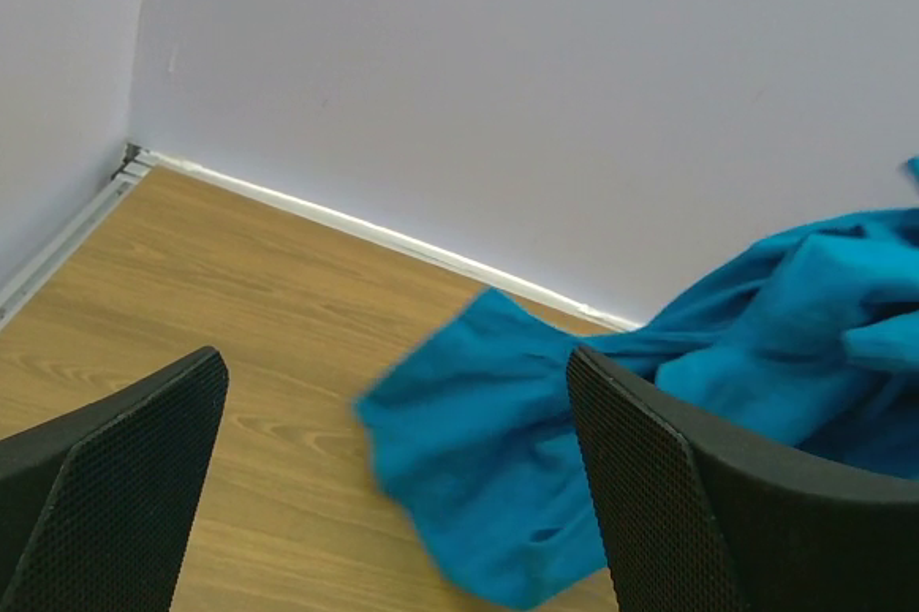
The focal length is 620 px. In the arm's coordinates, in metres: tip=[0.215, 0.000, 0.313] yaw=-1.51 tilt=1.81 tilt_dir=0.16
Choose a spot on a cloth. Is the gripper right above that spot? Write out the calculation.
Cloth: at (475, 462)
Where the gripper would land: below the image
Gap right in the image: about 0.139 m
Gap up in the image: about 0.176 m
Image right, in the arm's axes = (cos(yaw), sin(yaw)) = (cos(-1.51), sin(-1.51)) = (0.061, -0.998)
Image up, in the arm's axes = (-sin(yaw), cos(yaw)) = (0.998, 0.061)
Move = gap right * image right + gap up * image up = 0.139 * (0.061, -0.998) + 0.176 * (0.998, 0.061) = (0.184, -0.128) m
New position = tip + move = (0.215, 0.000) + (0.184, -0.128) = (0.399, -0.128) m
Length of the move = sqrt(0.184^2 + (-0.128)^2) = 0.224 m
Lined up (within 0.02 m)? 0.224 >= 0.02, so no
